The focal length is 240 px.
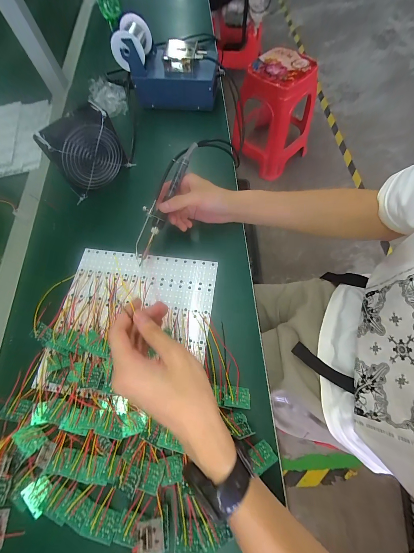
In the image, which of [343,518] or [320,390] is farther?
[343,518]

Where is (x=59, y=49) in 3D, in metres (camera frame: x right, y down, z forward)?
(-0.691, -1.065, 1.125)

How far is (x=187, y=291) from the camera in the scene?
387mm

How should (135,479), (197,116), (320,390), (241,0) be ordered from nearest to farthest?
(135,479) < (320,390) < (197,116) < (241,0)

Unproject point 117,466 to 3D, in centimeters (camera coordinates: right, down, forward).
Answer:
(-10.9, 22.9, 29.0)

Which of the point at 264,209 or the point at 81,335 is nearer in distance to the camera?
the point at 81,335

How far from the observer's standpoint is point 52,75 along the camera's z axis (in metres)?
0.588

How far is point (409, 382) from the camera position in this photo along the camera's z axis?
292mm

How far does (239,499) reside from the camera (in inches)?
7.63

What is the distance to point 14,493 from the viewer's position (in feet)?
0.923

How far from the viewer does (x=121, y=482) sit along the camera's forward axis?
277mm

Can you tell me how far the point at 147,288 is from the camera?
39.3 cm

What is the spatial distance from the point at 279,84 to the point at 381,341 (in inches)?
47.29

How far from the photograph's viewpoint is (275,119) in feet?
3.949

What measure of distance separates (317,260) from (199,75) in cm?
99.3

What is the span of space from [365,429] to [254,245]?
0.948 metres

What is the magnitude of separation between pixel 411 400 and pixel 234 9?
85.67 inches

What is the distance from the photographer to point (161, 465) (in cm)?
28.4

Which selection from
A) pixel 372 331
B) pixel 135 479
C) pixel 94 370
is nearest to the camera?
pixel 135 479

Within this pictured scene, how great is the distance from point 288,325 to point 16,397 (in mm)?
449

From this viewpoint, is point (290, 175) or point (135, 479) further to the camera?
point (290, 175)

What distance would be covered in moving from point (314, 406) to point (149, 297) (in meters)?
0.315

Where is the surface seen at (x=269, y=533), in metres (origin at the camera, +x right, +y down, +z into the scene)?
(0.048, 0.201, 0.187)
